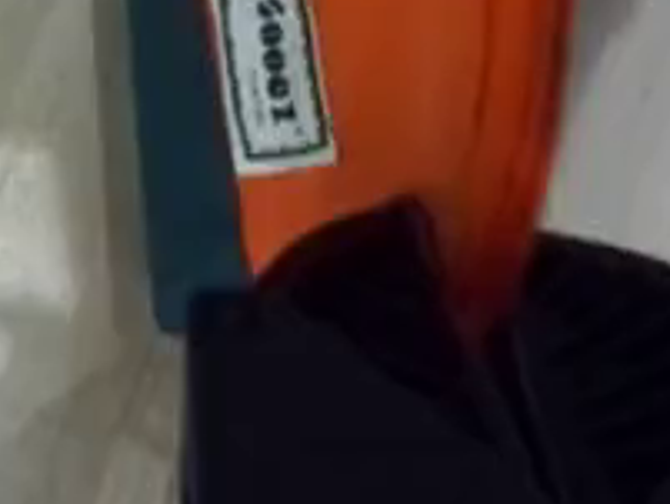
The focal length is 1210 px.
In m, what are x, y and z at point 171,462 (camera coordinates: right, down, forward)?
(-0.035, 0.045, 0.259)

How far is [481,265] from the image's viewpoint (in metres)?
0.183

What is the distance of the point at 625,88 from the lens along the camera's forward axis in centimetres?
28.5

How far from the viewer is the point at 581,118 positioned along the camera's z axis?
28.3cm

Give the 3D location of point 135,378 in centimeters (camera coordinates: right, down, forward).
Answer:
(-4.3, 2.7, 25.7)

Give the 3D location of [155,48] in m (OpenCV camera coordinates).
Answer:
(-0.037, -0.042, 0.246)

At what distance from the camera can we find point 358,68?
201 millimetres

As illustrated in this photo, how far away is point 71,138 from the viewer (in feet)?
0.828

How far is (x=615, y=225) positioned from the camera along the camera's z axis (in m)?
0.285

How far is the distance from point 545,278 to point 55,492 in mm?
124

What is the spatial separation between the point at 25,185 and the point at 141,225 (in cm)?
2.6

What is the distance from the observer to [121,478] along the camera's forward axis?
257mm

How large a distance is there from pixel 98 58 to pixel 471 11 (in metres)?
0.100

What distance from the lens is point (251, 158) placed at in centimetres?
21.0

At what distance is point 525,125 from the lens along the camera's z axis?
180 millimetres
